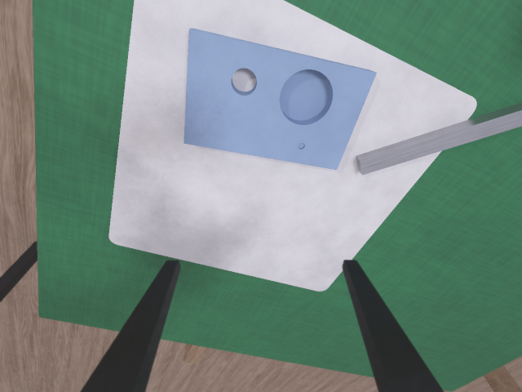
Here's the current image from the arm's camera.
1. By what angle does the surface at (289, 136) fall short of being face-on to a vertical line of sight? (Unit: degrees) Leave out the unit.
0
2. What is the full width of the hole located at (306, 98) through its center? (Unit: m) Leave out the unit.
0.05
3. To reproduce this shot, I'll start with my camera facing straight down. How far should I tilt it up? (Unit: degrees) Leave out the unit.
34
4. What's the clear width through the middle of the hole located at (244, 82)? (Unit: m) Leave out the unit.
0.02
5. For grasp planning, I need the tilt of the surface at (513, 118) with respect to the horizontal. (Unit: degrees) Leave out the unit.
0
